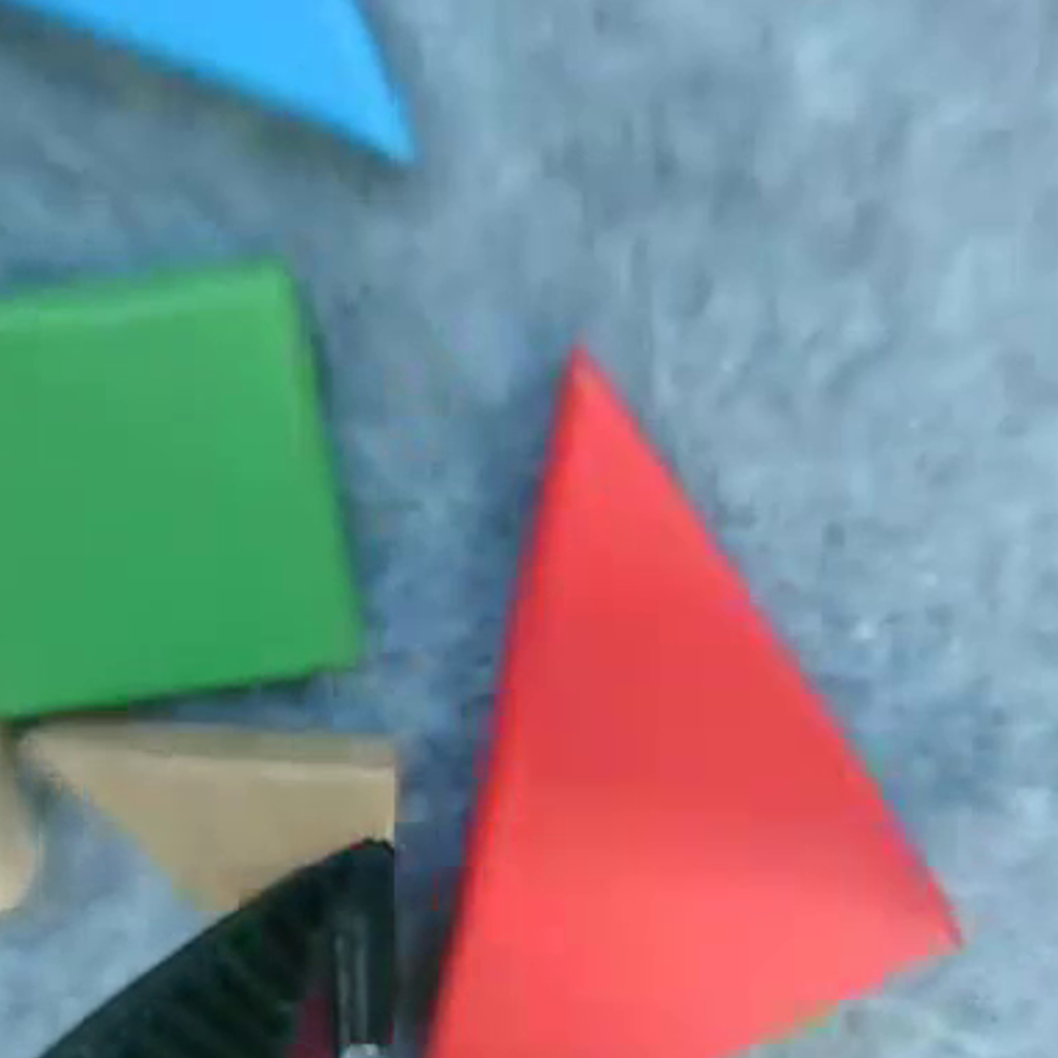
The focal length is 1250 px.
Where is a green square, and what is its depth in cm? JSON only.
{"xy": [109, 462], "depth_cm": 10.5}
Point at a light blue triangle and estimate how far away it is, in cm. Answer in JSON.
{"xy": [287, 40], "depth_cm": 9.2}
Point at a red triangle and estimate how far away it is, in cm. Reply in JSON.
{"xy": [695, 873], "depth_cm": 11.9}
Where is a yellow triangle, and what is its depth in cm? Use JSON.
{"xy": [231, 809], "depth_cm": 12.3}
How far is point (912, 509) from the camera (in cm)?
11.2
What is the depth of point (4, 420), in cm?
10.4
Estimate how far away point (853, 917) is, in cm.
12.1
